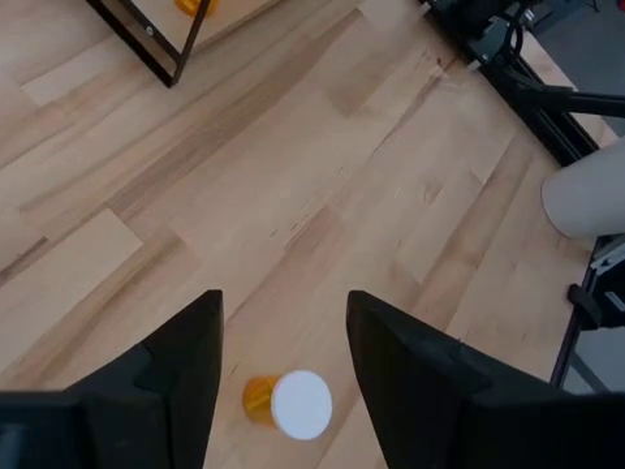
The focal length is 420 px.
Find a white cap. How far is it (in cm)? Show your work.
Position in the image: (302, 399)
Endpoints: (301, 370), (301, 439)
Apparent size = 439 - 370 = 69 px
Real size ≈ 4.5 cm
Depth = focal length · real size / apparent size = 420 · 4.5 / 69 = 27.4 cm
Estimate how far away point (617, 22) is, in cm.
300.4
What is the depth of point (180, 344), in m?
0.073
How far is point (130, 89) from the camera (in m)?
0.377
